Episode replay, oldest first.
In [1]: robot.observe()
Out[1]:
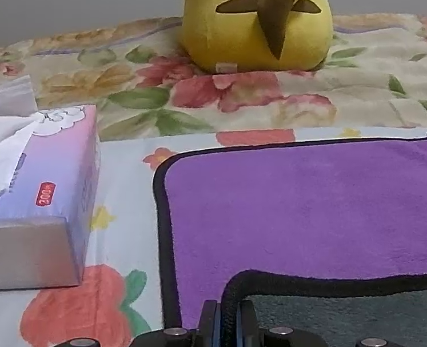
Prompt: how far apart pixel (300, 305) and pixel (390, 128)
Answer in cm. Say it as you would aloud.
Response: thirty-five centimetres

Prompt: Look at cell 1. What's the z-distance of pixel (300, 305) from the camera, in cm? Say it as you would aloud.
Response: nineteen centimetres

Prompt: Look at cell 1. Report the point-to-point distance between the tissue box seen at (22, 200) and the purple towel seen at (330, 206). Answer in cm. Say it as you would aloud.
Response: twenty-one centimetres

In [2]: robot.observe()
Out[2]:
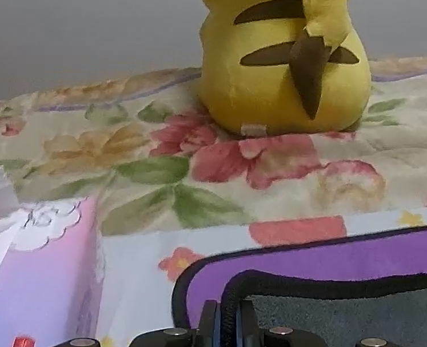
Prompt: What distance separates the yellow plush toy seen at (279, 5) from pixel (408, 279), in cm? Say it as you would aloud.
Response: thirty-eight centimetres

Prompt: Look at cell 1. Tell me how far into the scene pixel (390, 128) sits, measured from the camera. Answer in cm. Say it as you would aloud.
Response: forty-seven centimetres

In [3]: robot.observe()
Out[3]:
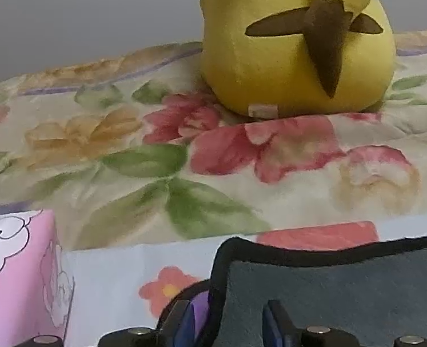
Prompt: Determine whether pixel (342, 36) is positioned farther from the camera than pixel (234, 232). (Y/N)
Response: Y

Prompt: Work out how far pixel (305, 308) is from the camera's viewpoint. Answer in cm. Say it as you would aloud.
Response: nineteen centimetres

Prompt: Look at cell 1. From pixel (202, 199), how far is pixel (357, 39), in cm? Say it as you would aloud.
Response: sixty-one centimetres

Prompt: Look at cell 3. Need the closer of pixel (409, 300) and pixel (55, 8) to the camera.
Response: pixel (409, 300)

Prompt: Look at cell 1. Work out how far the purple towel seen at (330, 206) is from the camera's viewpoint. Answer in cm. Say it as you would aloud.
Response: thirty-one centimetres

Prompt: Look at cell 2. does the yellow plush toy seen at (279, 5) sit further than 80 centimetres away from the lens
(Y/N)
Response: N

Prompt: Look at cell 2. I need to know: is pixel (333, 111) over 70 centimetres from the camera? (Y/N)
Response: N

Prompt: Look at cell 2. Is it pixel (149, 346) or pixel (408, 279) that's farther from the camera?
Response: pixel (408, 279)

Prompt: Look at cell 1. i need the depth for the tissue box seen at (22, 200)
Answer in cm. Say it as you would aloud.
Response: twenty-three centimetres

